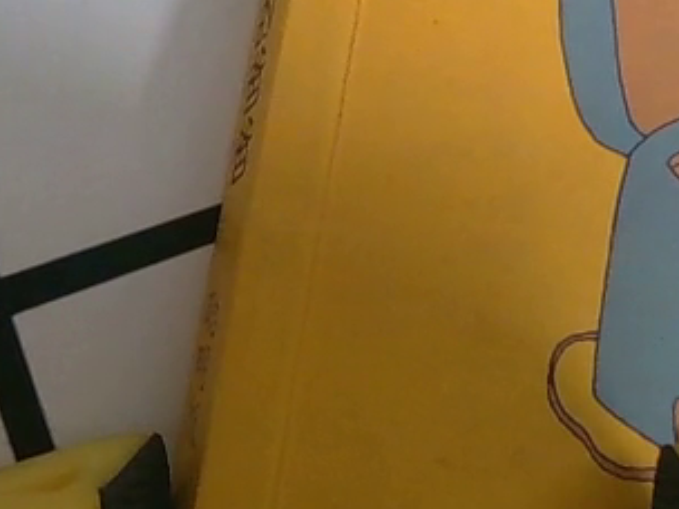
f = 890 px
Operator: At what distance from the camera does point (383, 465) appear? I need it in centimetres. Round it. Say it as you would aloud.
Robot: Ten centimetres
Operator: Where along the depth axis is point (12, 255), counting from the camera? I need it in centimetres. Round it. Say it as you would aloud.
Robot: Nine centimetres
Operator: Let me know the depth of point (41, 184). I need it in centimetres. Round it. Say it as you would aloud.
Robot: Nine centimetres
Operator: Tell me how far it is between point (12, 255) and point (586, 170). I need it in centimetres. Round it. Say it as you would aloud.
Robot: Six centimetres
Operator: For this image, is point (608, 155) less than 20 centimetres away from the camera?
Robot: Yes
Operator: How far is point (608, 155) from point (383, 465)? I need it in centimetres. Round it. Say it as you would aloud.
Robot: Four centimetres
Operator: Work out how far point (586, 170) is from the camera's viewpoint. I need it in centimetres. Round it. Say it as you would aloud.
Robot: Ten centimetres
